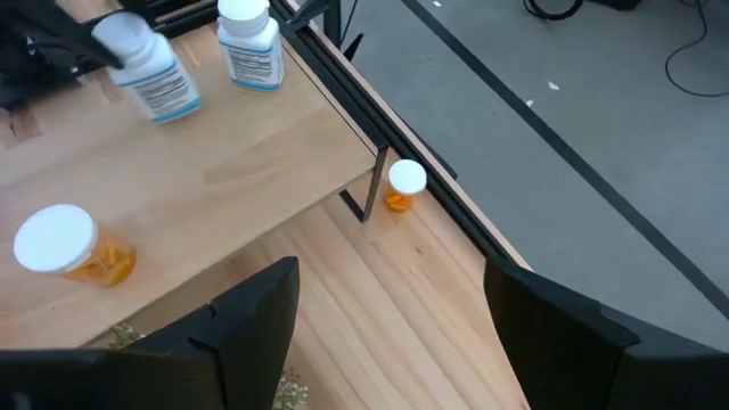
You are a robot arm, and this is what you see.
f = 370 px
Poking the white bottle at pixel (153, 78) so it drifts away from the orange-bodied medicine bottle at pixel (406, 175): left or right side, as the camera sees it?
right
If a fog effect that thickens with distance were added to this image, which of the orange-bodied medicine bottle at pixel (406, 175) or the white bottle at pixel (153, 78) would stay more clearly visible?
the white bottle
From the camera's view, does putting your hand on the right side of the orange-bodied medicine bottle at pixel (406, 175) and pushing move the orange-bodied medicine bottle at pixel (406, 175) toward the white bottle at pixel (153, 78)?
yes
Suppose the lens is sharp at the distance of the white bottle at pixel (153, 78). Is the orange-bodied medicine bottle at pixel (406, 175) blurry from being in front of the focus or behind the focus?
behind the focus
